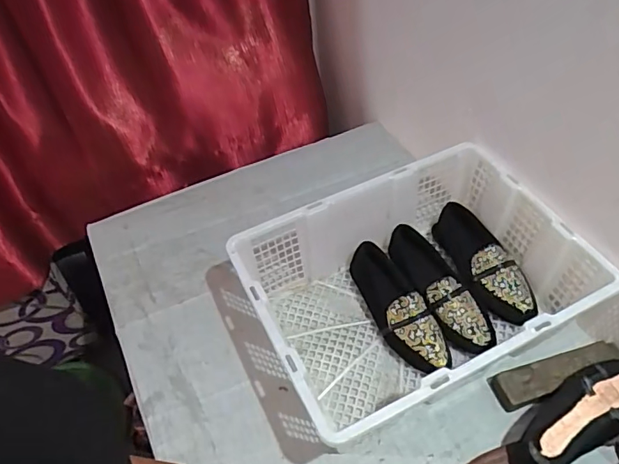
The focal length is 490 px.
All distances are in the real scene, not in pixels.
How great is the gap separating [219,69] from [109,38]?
25.7 centimetres

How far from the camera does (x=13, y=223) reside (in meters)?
1.036

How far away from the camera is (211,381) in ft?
2.583

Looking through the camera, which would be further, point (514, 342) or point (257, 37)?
point (257, 37)

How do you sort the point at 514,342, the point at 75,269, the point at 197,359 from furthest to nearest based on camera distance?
1. the point at 75,269
2. the point at 197,359
3. the point at 514,342

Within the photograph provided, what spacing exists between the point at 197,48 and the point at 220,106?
0.422 feet

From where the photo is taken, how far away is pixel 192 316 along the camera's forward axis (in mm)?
858

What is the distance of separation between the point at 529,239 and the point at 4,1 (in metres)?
1.030

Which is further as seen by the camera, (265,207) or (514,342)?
(265,207)

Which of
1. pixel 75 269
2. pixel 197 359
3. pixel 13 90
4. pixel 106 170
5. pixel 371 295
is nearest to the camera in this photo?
pixel 197 359

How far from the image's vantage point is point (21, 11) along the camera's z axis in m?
0.937

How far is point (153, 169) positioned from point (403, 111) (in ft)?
3.004

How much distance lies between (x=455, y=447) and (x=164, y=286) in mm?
547

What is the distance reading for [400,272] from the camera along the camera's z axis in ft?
2.856

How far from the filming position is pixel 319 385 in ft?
2.542

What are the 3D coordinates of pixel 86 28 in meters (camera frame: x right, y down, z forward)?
(-0.438, -0.400, 0.983)

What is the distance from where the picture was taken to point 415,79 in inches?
61.74

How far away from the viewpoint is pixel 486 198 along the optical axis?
2.897ft

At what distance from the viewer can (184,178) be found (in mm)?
1178

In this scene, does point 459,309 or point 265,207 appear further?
point 265,207

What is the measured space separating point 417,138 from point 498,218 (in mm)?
957

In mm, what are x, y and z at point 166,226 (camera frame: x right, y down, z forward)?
(-279, -10, 972)

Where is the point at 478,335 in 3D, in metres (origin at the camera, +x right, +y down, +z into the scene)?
(0.262, 0.160, 0.760)
